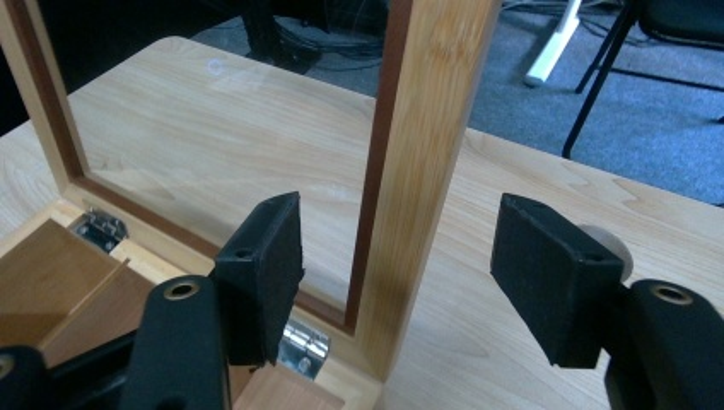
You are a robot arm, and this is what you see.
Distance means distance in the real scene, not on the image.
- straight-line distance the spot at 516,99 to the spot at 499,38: 40 cm
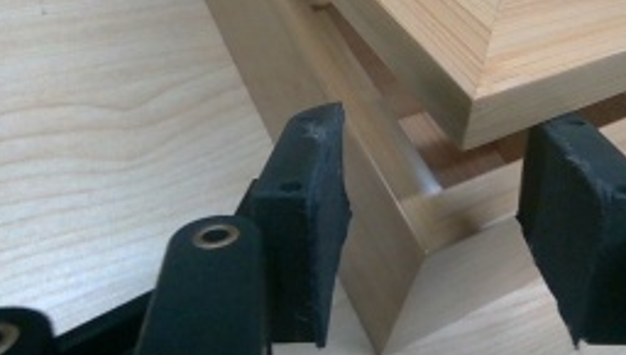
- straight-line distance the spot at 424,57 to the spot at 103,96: 18 cm
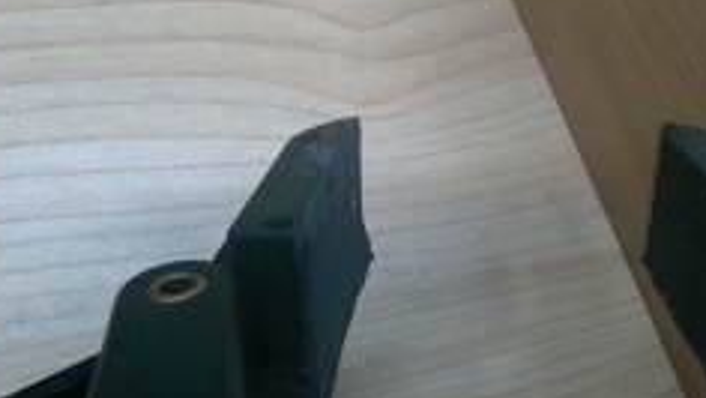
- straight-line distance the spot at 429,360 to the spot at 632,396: 4 cm
